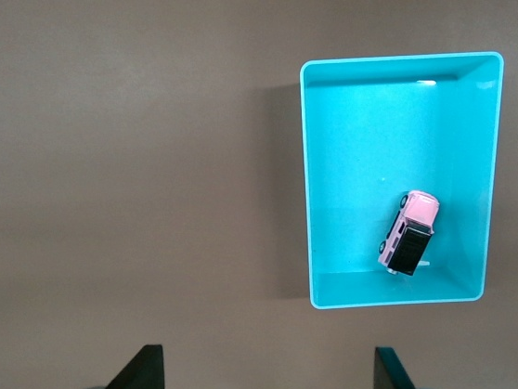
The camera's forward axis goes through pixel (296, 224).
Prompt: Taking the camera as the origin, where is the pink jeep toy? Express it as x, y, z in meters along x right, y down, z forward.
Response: (0.161, 0.012, 0.506)

